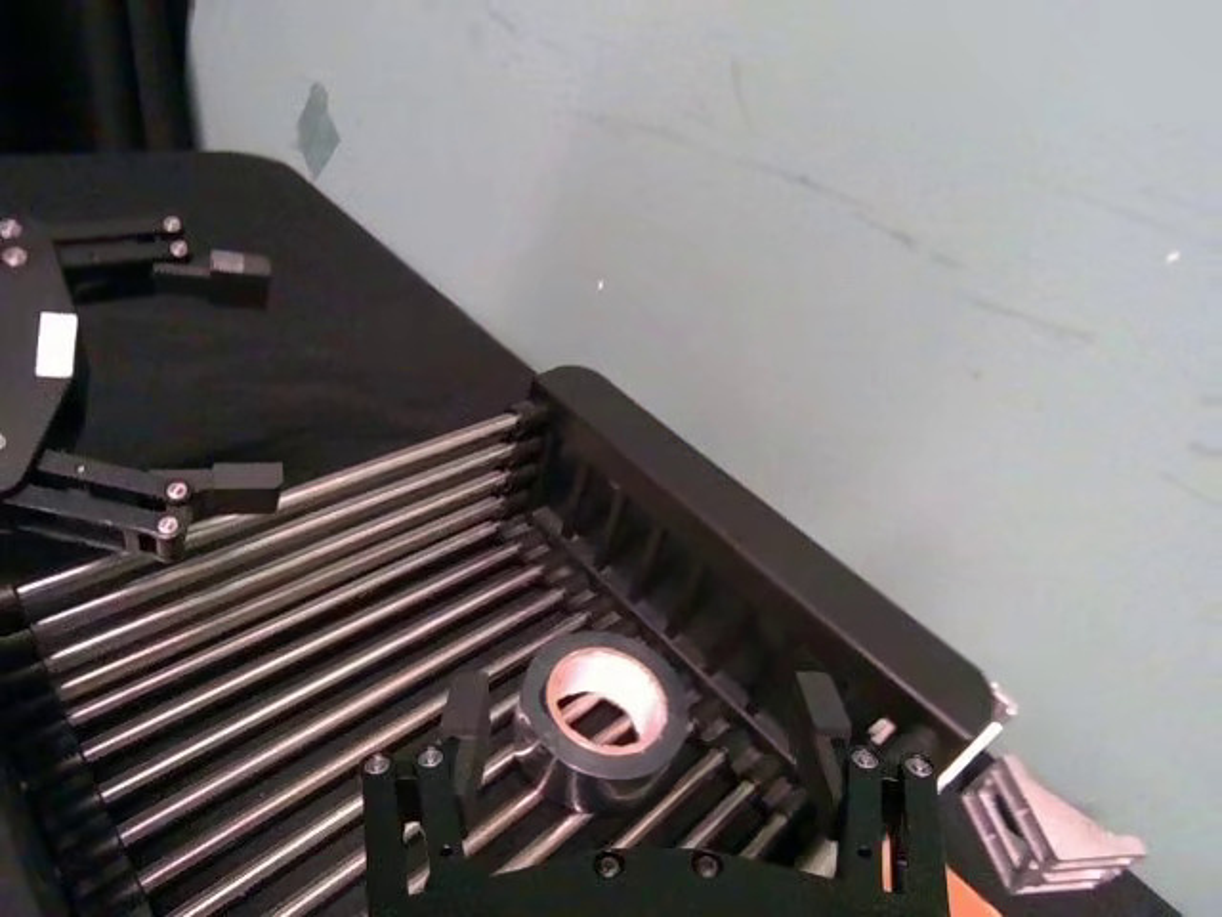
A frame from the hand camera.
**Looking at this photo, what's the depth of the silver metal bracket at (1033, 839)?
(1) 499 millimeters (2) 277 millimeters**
2

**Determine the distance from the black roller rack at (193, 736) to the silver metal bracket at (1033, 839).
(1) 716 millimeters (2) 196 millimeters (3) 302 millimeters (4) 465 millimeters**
3

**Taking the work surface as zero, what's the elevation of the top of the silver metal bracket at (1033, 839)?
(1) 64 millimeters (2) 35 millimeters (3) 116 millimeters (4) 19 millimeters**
2

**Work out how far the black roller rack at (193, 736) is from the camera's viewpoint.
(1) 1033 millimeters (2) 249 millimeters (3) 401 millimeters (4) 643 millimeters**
2

